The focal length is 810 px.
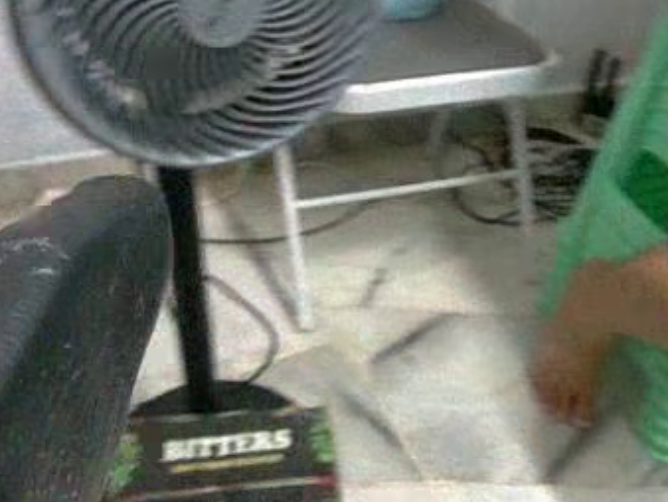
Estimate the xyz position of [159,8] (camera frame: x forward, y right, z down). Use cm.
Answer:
(52.5, -11.6, -16.0)

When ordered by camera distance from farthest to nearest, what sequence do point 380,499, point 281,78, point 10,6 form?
point 380,499 → point 281,78 → point 10,6

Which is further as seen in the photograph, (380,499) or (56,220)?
(380,499)

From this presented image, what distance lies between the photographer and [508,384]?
1.129 meters

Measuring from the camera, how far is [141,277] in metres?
0.093

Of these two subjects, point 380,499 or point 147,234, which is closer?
point 147,234

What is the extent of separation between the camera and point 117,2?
515 mm

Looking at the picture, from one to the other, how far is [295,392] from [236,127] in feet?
1.884

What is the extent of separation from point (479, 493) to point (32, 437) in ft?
3.257

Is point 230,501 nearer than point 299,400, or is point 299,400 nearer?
point 230,501

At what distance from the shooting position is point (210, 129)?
1.932ft

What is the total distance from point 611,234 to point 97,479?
3.524ft

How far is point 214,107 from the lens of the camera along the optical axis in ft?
1.904

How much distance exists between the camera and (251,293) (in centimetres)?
123.2

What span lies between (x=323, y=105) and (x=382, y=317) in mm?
636

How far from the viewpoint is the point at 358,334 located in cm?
118.1

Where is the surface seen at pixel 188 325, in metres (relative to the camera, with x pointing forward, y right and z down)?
(0.847, -0.149, 0.075)

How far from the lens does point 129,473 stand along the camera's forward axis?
2.743 feet

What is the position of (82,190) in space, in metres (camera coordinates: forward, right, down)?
(0.090, -0.028, -0.007)

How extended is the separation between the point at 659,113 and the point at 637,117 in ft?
0.091

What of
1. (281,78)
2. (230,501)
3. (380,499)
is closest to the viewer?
(281,78)

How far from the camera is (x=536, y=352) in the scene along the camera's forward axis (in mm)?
1170

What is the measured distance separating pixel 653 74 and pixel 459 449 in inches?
21.08
